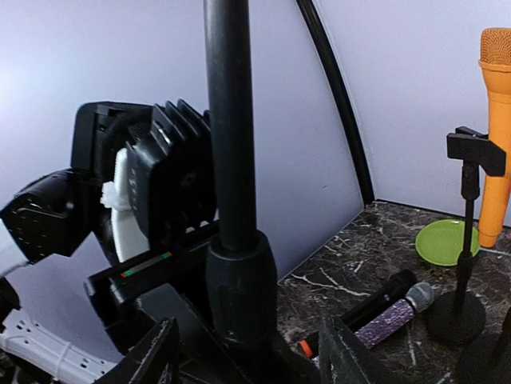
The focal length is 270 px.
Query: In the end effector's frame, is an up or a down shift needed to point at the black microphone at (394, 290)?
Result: down
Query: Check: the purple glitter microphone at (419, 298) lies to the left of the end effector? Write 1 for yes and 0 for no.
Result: 0
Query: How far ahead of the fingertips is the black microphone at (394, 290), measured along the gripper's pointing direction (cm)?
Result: 24.0 cm
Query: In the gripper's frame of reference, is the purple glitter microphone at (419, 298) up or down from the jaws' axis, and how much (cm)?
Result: 22.9 cm down
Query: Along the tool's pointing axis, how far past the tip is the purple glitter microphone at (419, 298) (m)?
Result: 0.198 m
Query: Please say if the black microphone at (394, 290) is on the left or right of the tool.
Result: right
